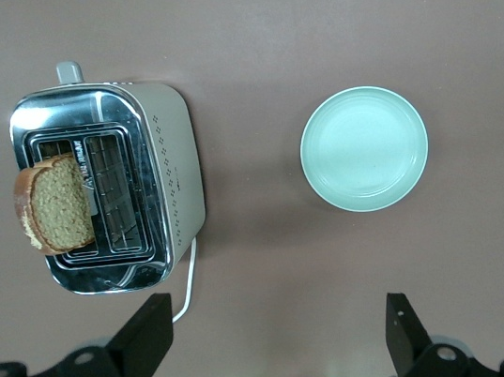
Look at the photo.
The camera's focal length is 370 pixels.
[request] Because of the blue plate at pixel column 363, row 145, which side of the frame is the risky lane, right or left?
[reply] right
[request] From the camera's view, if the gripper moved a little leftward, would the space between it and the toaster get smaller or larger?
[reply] smaller
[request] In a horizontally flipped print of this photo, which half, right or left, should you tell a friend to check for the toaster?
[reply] right
